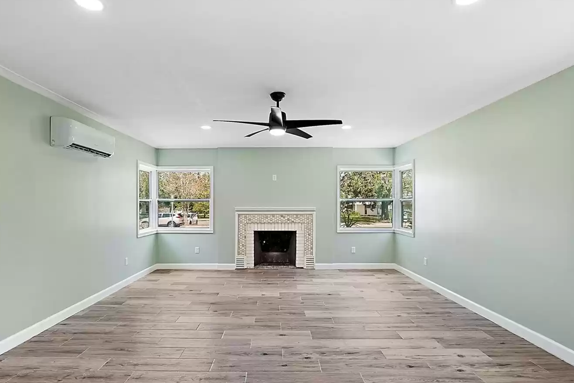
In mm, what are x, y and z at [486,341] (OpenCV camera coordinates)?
(1870, 1408, 3363)

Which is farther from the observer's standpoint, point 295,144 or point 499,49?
point 295,144

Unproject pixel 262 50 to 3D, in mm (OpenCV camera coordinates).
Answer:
(-184, -1030, 2631)

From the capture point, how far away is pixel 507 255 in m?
3.73

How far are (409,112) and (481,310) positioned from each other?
2.47m

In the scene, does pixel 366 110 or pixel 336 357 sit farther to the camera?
pixel 366 110

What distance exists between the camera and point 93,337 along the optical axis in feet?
10.9

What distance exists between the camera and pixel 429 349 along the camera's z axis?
3154 millimetres

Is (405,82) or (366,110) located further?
(366,110)

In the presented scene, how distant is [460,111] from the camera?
443cm

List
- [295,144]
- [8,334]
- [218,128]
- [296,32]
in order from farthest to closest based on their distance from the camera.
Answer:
[295,144]
[218,128]
[8,334]
[296,32]

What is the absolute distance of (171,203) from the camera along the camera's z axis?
709cm

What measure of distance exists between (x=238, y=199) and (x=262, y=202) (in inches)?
18.7

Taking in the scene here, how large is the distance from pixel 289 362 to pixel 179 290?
9.45 ft

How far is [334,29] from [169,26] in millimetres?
1062

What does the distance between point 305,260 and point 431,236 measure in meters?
2.50

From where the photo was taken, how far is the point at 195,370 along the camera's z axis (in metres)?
2.69

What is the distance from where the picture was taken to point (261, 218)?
276 inches

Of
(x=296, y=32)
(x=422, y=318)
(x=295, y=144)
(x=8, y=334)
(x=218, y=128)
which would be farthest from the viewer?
(x=295, y=144)

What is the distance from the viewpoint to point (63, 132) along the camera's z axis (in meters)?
3.60

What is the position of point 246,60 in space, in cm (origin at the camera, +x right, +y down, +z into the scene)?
(-32, -103, 282)

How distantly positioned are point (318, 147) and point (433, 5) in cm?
493

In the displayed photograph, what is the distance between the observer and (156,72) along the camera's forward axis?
3.06 m
